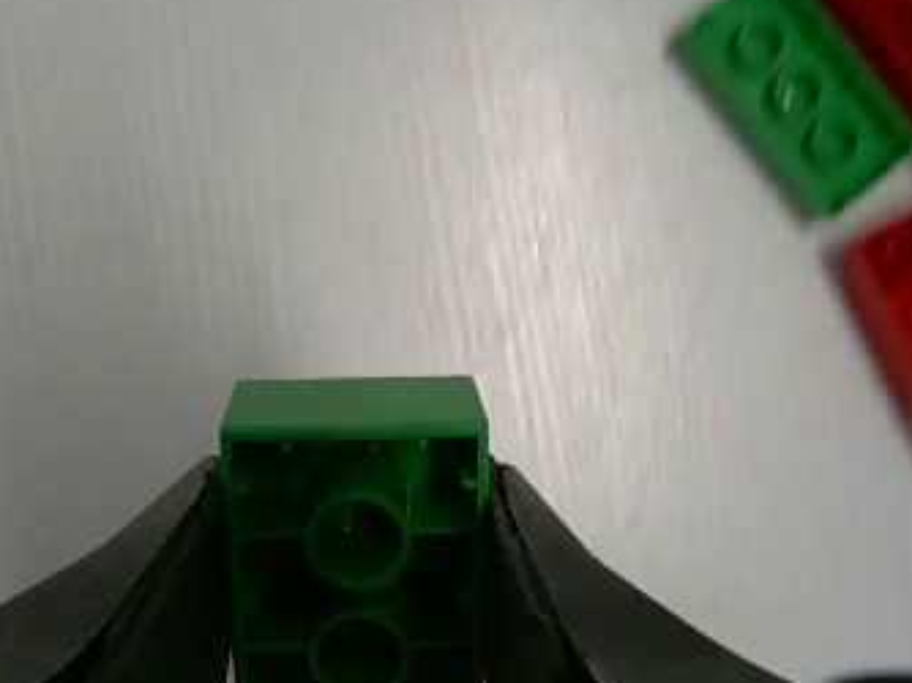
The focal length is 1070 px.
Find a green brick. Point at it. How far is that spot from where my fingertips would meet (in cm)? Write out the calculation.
Where the fingertips would meet: at (362, 487), depth ≈ 14.9 cm
Green brick: at (779, 66), depth ≈ 28.0 cm
Ahead = object depth - fingertip depth = 28.0 - 14.9 = 13.1 cm
Right of the fingertips ≈ 10.4 cm
Down from the fingertips ≈ -9.6 cm
Total distance = √(ahead² + right² + down²) = √(13.1² + 10.4² + (-9.6)²) = 19.3 cm
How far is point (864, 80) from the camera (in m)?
0.275
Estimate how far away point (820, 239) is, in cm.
28.8
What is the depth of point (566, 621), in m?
0.089
